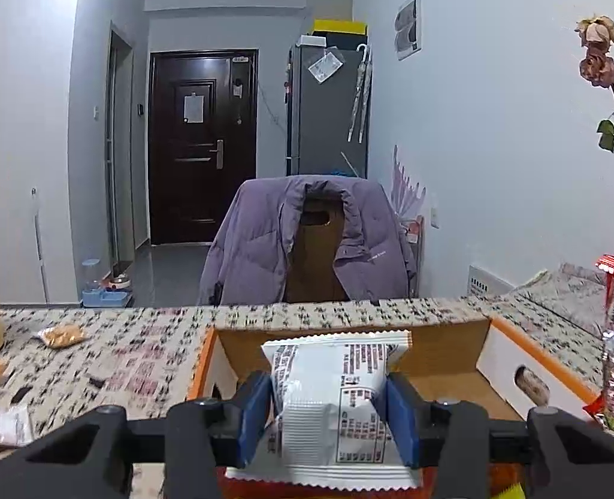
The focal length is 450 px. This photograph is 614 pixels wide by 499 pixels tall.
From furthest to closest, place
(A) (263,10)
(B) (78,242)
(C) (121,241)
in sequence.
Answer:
(A) (263,10) > (C) (121,241) > (B) (78,242)

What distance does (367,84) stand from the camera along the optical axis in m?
3.023

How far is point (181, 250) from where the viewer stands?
173.69 inches

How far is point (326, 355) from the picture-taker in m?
0.134

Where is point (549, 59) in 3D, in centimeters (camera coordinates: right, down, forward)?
(71.5, -58.2, 111.3)

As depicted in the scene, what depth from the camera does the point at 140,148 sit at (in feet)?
14.168

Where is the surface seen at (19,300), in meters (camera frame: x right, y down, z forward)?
(-1.889, 0.306, 2.486)

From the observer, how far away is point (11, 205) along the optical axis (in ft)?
7.771

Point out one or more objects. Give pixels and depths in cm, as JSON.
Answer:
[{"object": "open orange cardboard box", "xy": [536, 373], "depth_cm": 38.8}, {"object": "white snack packet", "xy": [332, 400], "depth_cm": 12.5}, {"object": "purple jacket", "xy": [260, 244], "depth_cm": 124.4}]

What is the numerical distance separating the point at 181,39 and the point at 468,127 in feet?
12.113

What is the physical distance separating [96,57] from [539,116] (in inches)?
113.29

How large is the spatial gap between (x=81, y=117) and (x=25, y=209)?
27.53 inches

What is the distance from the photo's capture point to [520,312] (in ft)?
2.319

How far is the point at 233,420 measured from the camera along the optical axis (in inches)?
3.91

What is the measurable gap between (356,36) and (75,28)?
195.4 cm

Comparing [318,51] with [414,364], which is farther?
[318,51]

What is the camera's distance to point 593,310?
66.3cm

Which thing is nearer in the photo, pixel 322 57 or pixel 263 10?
pixel 322 57
